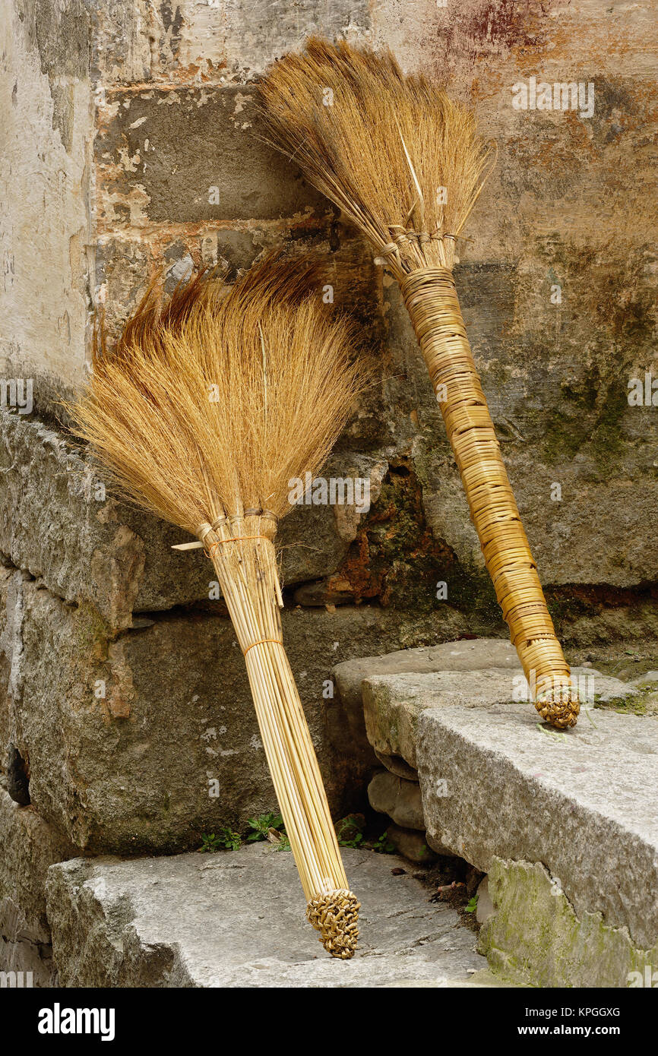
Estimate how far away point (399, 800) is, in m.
2.812
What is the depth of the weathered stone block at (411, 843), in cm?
279.5
